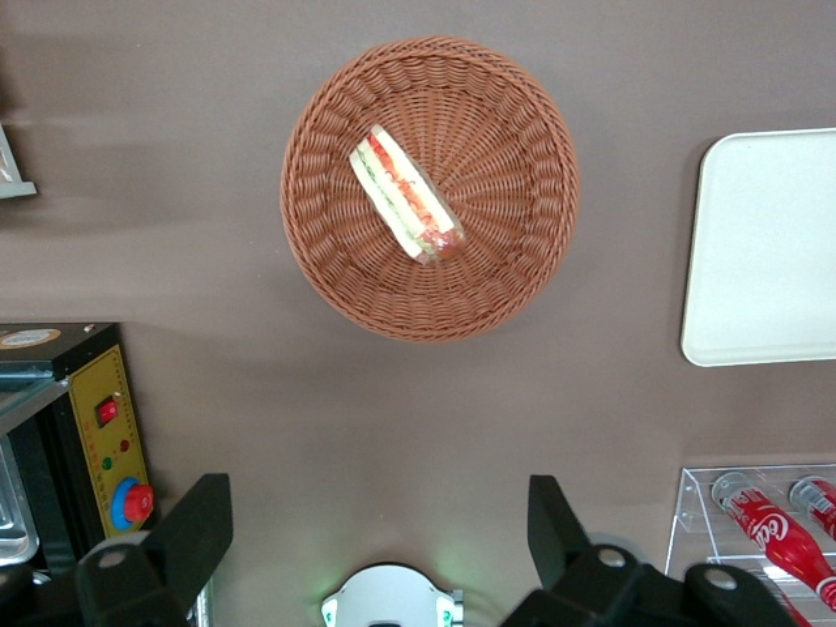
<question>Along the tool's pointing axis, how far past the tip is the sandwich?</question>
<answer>It's 31.3 centimeters.</answer>
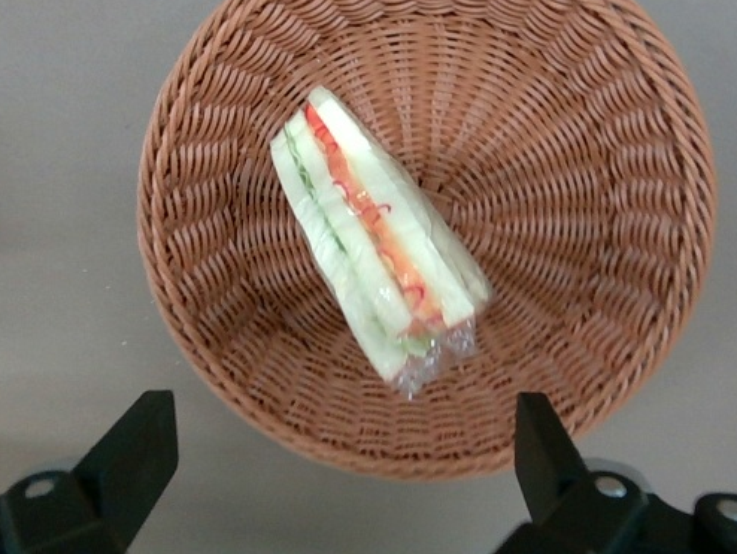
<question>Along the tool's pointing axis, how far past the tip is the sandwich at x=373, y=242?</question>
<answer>It's 8.9 centimeters.</answer>
